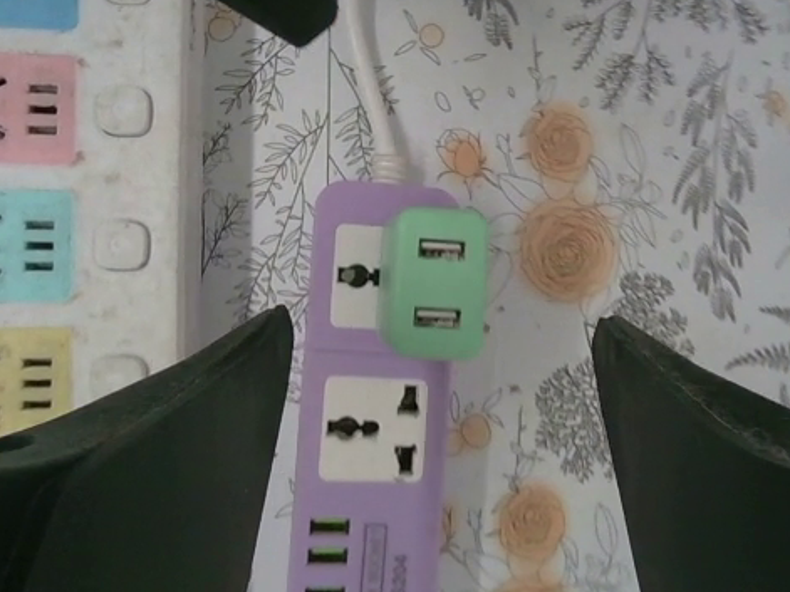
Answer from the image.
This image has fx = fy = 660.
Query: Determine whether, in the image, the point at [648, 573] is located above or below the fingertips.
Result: Below
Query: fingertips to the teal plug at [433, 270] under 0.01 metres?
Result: No
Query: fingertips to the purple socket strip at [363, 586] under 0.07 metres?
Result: No
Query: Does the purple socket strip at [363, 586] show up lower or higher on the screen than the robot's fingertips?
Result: Lower
